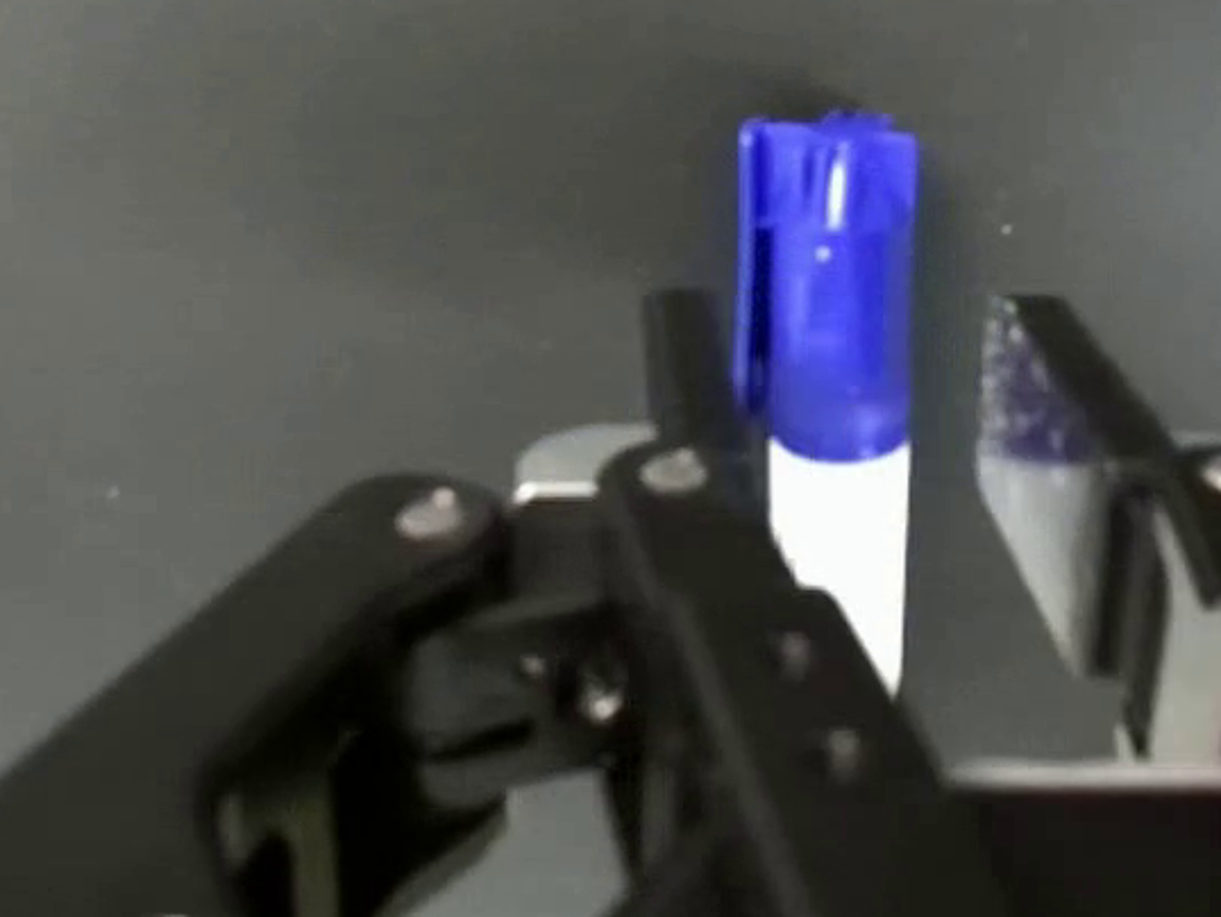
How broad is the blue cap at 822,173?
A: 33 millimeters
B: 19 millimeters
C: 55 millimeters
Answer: B
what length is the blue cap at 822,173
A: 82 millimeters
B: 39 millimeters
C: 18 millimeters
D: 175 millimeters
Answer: B
